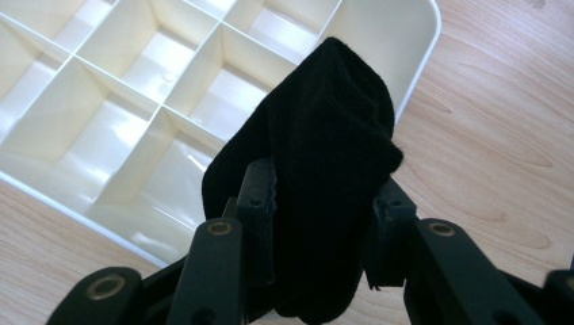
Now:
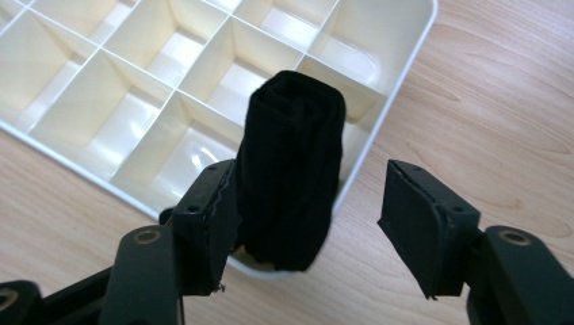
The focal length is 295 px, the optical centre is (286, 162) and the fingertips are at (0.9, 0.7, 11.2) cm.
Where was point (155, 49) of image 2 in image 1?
[135, 51]
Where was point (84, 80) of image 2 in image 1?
[56, 90]
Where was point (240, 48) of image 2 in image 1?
[229, 53]
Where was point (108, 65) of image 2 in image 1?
[84, 73]
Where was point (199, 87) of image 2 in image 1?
[187, 96]
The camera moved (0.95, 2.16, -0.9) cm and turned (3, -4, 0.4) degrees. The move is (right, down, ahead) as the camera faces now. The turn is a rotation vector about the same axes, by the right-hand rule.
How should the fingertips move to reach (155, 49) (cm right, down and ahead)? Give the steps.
In image 1: (135, 51)
Lens distortion: small
Without the rotation = (135, 51) rotated by (-3, 4, -0.4) degrees = (162, 72)
Shift in y = 72 - 49 = 23 px
Pixels from centre = 72 - 162 = -90 px
Depth = (focal length × move down - pixels from centre × move ahead) / shift = (295 × 2.16 - (-90) × (-0.9)) / 23 = (637.2 - 81) / 23 = 556.2 / 23 = 24.2 cm
Right of the camera ≈ -10.9 cm
Down from the camera ≈ -9.3 cm
From the fingertips = (right, down, depth) - fingertips = (-10.9, -9.3, 24.2) - (0.9, 0.7, 11.2) = (-11.8, -10.0, 13.0) cm
Between the fingers? no
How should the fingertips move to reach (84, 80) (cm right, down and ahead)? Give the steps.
In image 1: (56, 90)
Lens distortion: small
Without the rotation = (56, 90) rotated by (-3, 4, -0.4) degrees = (89, 111)
Shift in y = 111 - 80 = 31 px
Pixels from centre = 111 - 162 = -51 px
Depth = (focal length × move down - pixels from centre × move ahead) / shift = (295 × 2.16 - (-51) × (-0.9)) / 31 = (637.2 - 45.9) / 31 = 591.3 / 31 = 19.1 cm
Right of the camera = (x - centre x) × depth / focal length = (84 - 286) × 19.1 / 295 = -13.1 cm
Down from the camera = (y - centre y) × depth / focal length = (80 - 162) × 19.1 / 295 = -5.3 cm
From the fingertips = (right, down, depth) - fingertips = (-13.1, -5.3, 19.1) - (0.9, 0.7, 11.2) = (-14.0, -6.0, 7.9) cm
Between the fingers? no
